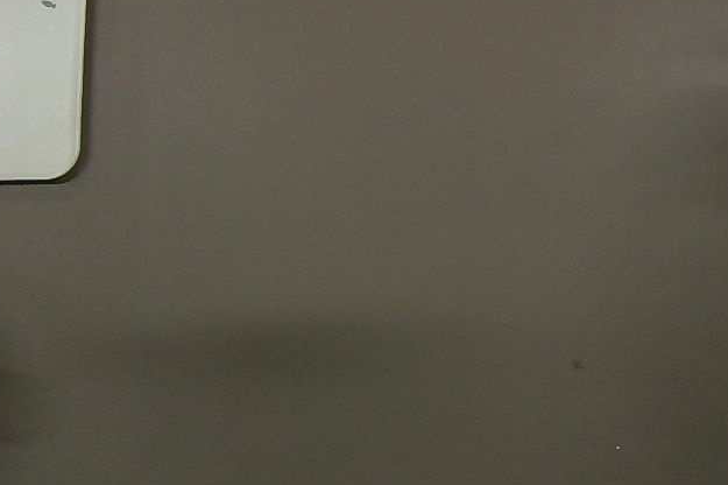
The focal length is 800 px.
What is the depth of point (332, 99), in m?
0.872
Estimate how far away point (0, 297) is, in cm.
84.1
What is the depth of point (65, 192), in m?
0.848
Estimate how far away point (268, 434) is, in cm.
82.3
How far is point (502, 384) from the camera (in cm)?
83.1
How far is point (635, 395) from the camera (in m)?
0.833
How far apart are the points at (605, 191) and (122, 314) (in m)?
0.528
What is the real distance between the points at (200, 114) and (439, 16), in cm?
28.3
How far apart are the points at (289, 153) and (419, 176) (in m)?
0.143
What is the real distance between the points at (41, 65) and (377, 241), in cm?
41.1
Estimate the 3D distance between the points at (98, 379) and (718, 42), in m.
0.752
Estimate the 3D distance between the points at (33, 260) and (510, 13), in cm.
57.6
